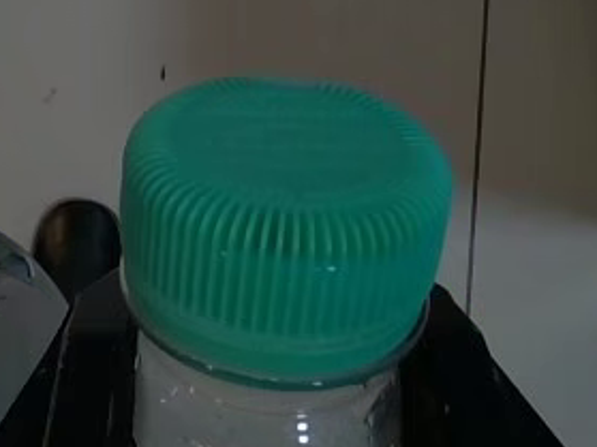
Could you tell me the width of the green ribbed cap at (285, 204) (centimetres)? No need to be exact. About 3 centimetres
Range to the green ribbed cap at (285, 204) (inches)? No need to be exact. About 3 inches
